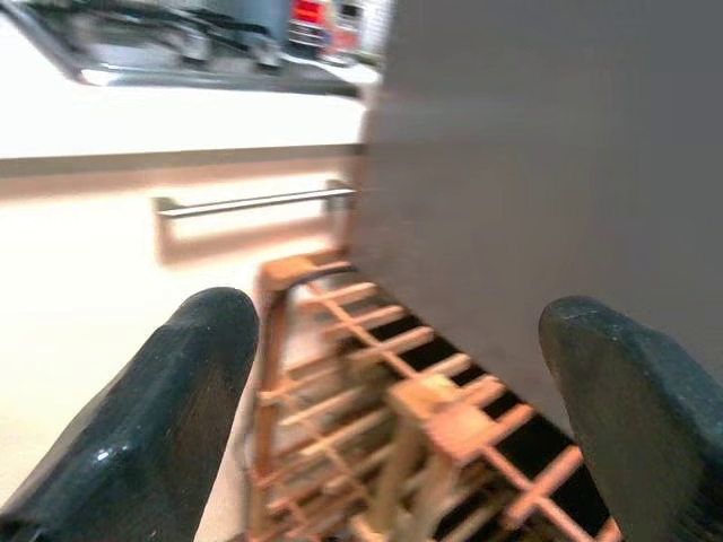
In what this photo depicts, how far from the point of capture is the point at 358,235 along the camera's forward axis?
0.53 meters

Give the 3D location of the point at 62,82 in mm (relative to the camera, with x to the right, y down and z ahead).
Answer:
(-230, -144, 350)

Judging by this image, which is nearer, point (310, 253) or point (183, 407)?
point (183, 407)

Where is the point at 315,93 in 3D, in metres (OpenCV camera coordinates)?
(-0.048, -0.176, 0.455)

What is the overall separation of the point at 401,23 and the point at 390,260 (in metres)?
0.23

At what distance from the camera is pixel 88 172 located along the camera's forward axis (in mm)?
336

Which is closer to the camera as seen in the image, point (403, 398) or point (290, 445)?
point (403, 398)

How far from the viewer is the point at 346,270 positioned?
1.669 ft

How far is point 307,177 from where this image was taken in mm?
461

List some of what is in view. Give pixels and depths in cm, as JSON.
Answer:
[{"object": "long silver handle", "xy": [254, 203], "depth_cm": 42.2}]

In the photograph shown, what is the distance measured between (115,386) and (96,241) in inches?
14.05

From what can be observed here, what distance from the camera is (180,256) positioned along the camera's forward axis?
1.386ft

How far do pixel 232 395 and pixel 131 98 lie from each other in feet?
1.11

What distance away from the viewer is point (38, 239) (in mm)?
342

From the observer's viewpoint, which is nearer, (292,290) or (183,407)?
(183,407)

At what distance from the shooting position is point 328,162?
466 mm

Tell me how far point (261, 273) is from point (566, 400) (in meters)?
0.43

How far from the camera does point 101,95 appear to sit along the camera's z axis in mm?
343
